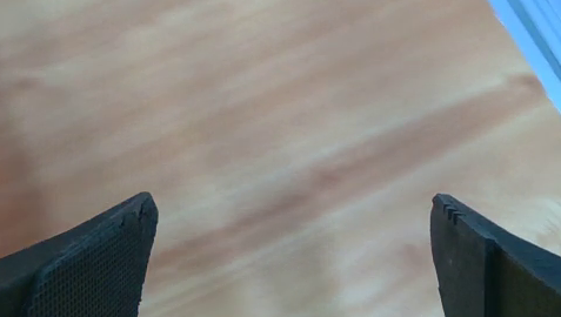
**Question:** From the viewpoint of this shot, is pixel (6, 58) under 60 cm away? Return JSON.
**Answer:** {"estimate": true}

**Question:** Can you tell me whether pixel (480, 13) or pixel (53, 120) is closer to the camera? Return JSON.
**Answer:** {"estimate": "pixel (53, 120)"}

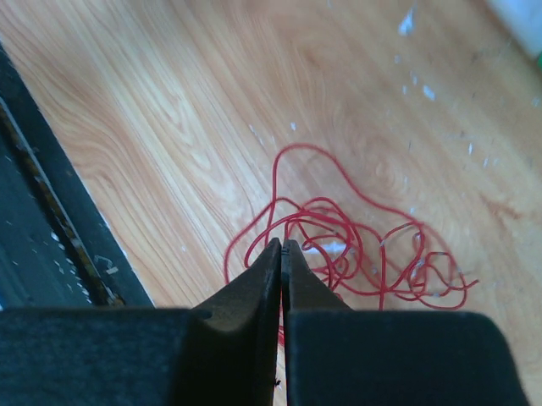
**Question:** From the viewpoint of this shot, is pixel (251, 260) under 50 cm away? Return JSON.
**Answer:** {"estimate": true}

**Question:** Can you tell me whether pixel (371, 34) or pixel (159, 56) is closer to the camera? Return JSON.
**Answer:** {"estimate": "pixel (371, 34)"}

